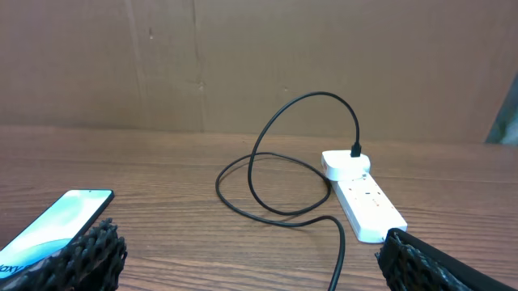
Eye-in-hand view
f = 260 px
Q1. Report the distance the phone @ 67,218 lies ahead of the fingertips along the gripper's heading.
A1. ~20.7 cm

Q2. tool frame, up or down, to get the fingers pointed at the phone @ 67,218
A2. Down

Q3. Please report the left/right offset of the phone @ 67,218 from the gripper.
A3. Left 25.9 cm

